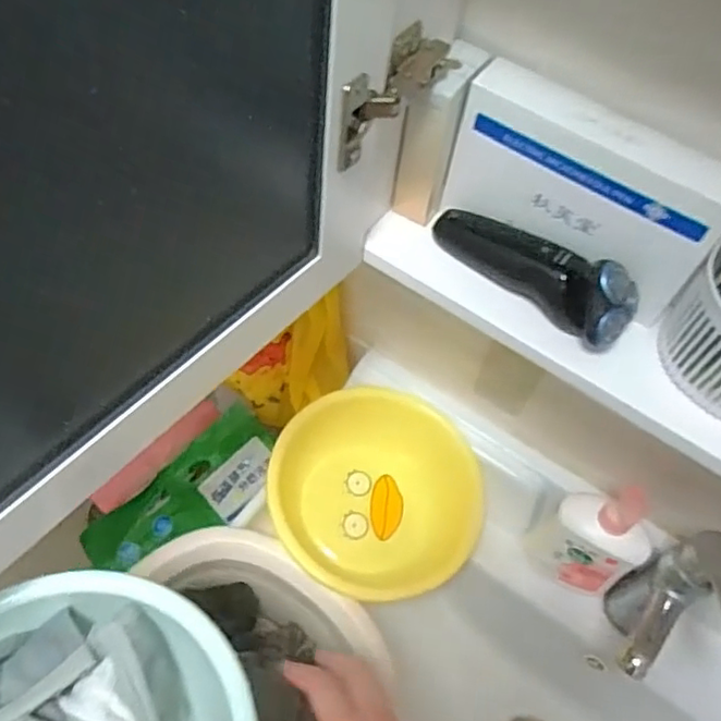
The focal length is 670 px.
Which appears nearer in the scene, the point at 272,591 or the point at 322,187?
the point at 322,187

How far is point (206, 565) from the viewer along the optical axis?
2.110 ft

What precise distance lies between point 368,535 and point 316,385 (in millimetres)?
195

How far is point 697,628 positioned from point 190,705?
1.840 ft

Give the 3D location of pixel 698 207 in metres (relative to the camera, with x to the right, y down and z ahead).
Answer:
(0.209, -0.095, 0.412)

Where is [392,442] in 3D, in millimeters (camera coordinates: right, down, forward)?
(38, 98, 793)

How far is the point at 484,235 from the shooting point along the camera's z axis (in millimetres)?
491

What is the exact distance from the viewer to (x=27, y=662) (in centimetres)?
41.7

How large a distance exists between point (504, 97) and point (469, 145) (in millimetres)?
48

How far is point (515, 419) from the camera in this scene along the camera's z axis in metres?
0.739

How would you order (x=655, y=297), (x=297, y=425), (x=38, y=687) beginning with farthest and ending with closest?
(x=297, y=425), (x=655, y=297), (x=38, y=687)

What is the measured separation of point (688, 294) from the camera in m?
0.458

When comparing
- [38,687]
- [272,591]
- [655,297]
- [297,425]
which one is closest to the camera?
[38,687]

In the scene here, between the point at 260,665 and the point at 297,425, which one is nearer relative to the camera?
the point at 260,665

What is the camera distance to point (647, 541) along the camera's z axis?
2.188 feet

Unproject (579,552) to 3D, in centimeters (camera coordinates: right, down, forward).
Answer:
(22.6, 19.8, 68.7)

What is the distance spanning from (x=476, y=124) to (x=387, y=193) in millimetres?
89

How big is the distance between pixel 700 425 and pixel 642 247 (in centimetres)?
13.2

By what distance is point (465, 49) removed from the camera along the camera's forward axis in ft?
1.499

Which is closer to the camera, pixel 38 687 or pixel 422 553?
pixel 38 687

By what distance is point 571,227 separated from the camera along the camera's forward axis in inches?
18.57

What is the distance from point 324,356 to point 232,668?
449 millimetres

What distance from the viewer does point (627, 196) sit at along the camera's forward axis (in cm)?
43.0
